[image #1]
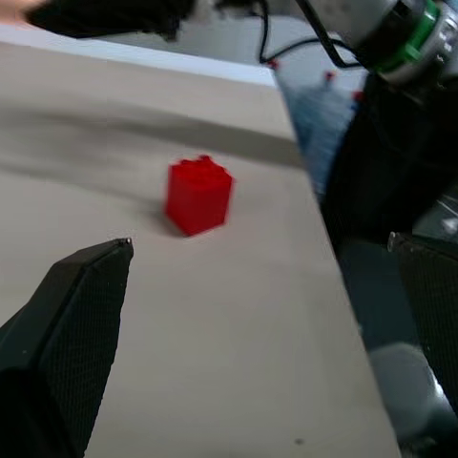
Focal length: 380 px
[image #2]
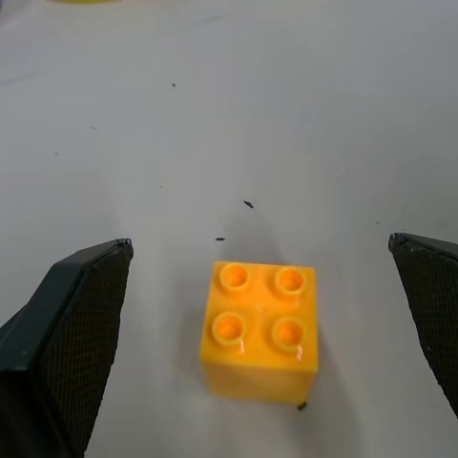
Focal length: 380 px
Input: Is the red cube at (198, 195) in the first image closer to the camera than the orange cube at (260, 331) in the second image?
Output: No
